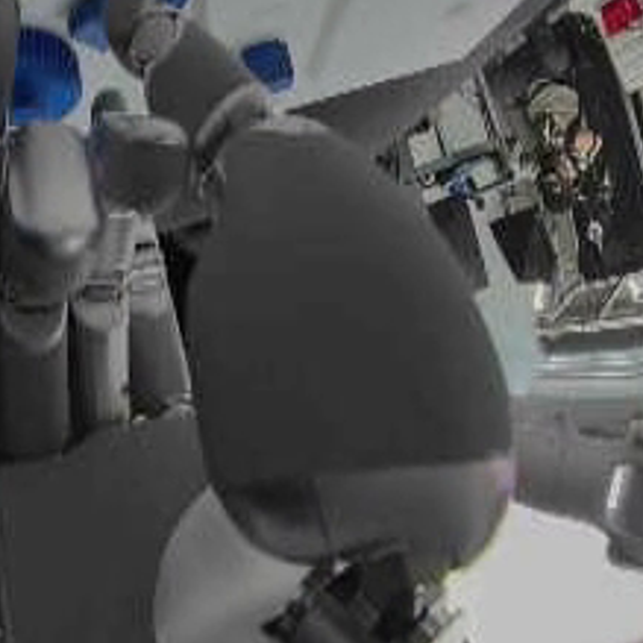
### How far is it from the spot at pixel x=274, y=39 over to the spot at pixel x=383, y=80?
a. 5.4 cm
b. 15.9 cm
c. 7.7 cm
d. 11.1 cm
b.

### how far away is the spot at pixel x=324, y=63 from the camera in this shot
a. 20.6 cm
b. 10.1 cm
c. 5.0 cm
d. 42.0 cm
a.

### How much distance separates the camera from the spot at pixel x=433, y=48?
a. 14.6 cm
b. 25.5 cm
b.

